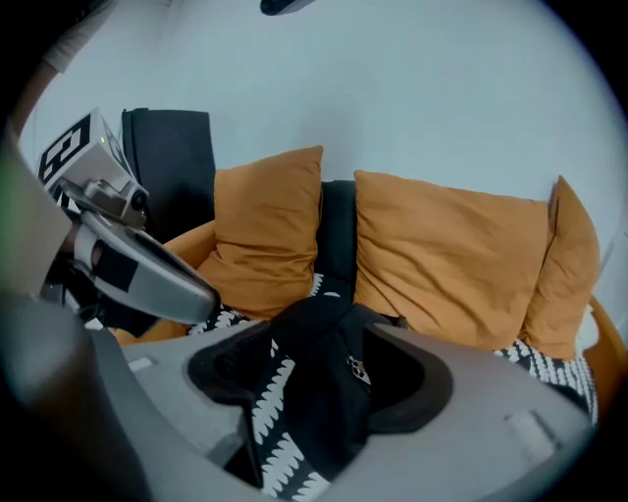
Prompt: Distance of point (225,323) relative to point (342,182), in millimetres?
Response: ~484 mm

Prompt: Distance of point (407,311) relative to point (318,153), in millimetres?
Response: ~424 mm

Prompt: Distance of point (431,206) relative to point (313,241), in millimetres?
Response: ~268 mm

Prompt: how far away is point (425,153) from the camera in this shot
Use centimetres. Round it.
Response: ~30 cm

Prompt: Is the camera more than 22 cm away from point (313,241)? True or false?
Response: true

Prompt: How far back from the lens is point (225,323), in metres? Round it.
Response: ~0.30 m

